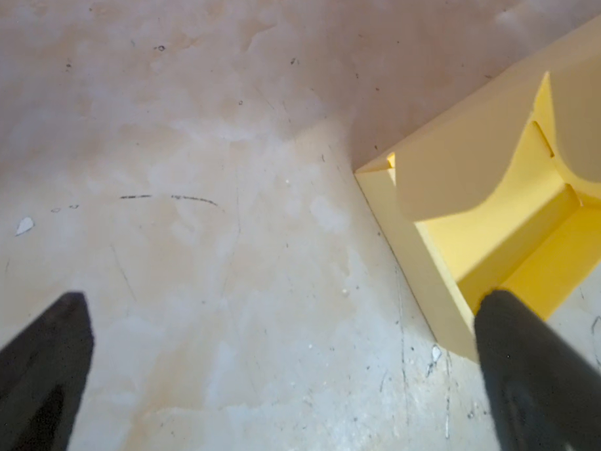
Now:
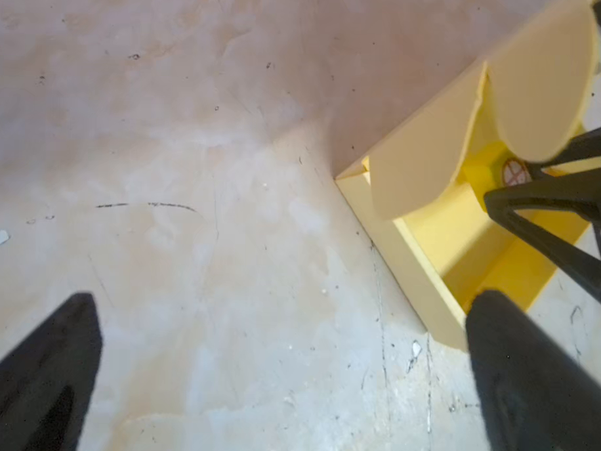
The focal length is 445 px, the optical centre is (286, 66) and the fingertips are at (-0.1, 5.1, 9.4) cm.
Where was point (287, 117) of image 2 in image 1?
[310, 113]
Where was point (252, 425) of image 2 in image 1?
[271, 423]
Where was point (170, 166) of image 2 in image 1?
[193, 159]
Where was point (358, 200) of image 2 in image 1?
[379, 201]
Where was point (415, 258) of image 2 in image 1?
[433, 262]
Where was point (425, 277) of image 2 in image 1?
[441, 281]
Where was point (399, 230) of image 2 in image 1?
[420, 233]
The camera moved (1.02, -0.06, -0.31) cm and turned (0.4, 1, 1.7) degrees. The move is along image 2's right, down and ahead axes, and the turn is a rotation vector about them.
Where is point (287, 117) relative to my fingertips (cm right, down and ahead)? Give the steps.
Match in image 1: (310, 113)
Lens distortion: small
With the camera's turn undone = (310, 113) rotated by (-0.4, -1, -1.7) degrees = (304, 115)
Disparity in x = 304 - 287 = 17 px
Pixels from centre = 304 - 286 = 18 px
Depth = (focal length * move right - pixels from centre * move ahead) / disparity = (445 * 1.02 - 18 * (-0.31)) / 17 = (453.9 - (-5.58)) / 17 = 459.48 / 17 = 27.0 cm
Right of the camera ~ 0.1 cm
Down from the camera ~ 2.9 cm
Offset = (right, down, depth) - fingertips = (0.1, 2.9, 27.0) - (-0.1, 5.1, 9.4) = (0.2, -2.2, 17.6) cm
If I closed now, would that point be between the fingertips? no
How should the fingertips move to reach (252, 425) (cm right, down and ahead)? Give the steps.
Match in image 1: (271, 423)
Lens distortion: small
With the camera's turn undone = (271, 423) rotated by (-0.4, -1, -1.7) degrees = (274, 429)
Disparity in x = 274 - 252 = 22 px
Pixels from centre = 274 - 286 = -12 px
Depth = (focal length * move right - pixels from centre * move ahead) / disparity = (445 * 1.02 - (-12) * (-0.31)) / 22 = (453.9 - 3.72) / 22 = 450.18 / 22 = 20.5 cm
Right of the camera ~ -1.6 cm
Down from the camera ~ 15.5 cm
Offset = (right, down, depth) - fingertips = (-1.6, 15.5, 20.5) - (-0.1, 5.1, 9.4) = (-1.5, 10.4, 11.1) cm
If I closed now, would that point be between the fingertips? no
